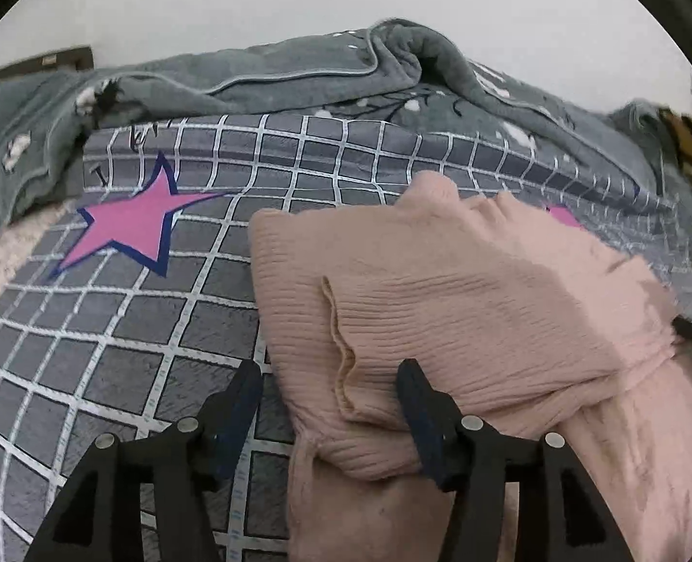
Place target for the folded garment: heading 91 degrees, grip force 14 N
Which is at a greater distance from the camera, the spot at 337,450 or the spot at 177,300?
The spot at 177,300.
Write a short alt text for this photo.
A robot's black gripper fingers reach toward a folded pink ribbed garment on grey checked bedding.
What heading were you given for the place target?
91 degrees
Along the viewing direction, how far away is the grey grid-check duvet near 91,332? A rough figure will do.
12 cm.
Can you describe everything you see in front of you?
A dusty pink ribbed garment lies partly folded on grey bedding with a white grid pattern and a pink star edged in dark blue. Behind it is a bunched grey-green blanket with a printed pattern, against a pale wall. Black gripper fingers show at the bottom of the view.
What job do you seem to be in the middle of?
Folding a pink garment.
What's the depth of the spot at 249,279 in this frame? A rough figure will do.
17 cm.
